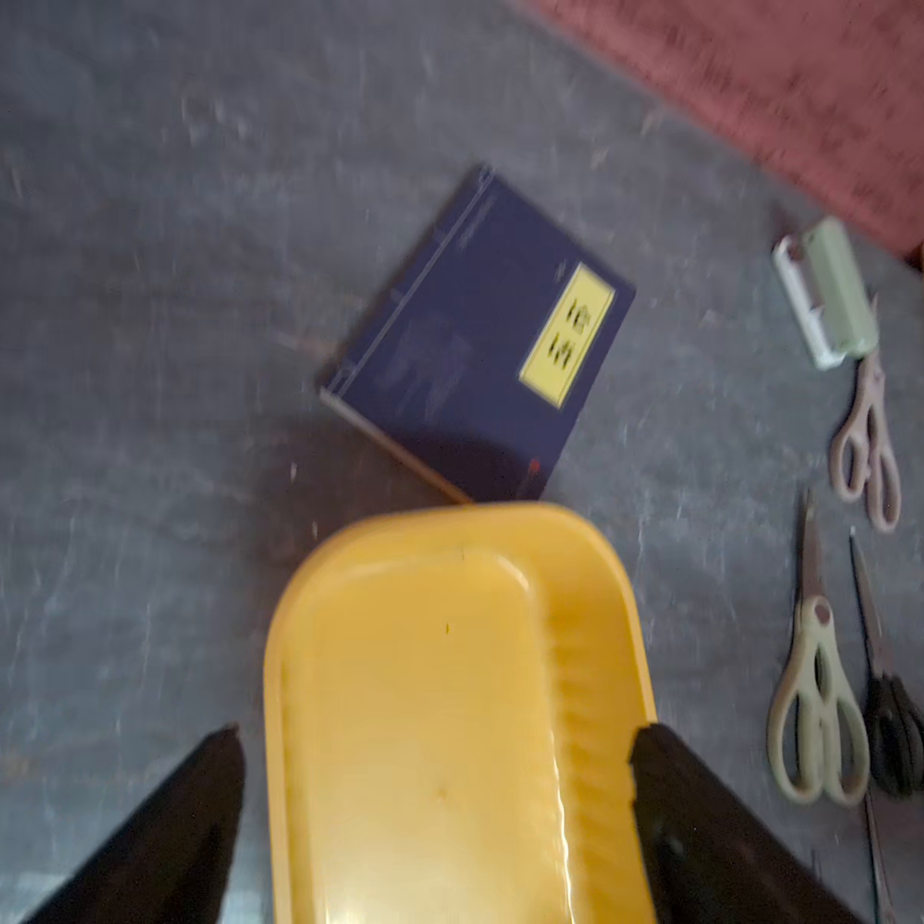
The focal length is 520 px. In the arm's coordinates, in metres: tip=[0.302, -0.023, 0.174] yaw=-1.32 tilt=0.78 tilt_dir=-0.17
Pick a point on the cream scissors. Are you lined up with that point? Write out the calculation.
Cream scissors: pixel (814, 681)
Spot straight below the gripper: (307, 654)
Error right in the image ≈ 0.330 m
Error up in the image ≈ -0.032 m
Image right, in the arm's axes = (cos(yaw), sin(yaw)) = (cos(-1.32), sin(-1.32)) = (0.248, -0.969)
Image up, in the arm's axes = (-sin(yaw), cos(yaw)) = (0.969, 0.248)
Move = error right × image right + error up × image up = 0.330 × (0.248, -0.969) + (-0.032) × (0.969, 0.248) = (0.051, -0.328) m
Target = tip + move = (0.302, -0.023) + (0.051, -0.328) = (0.353, -0.351) m
Length of the move = √(0.051² + (-0.328)²) = 0.332 m
Lined up (within 0.02 m)? 0.332 ≥ 0.02, so no
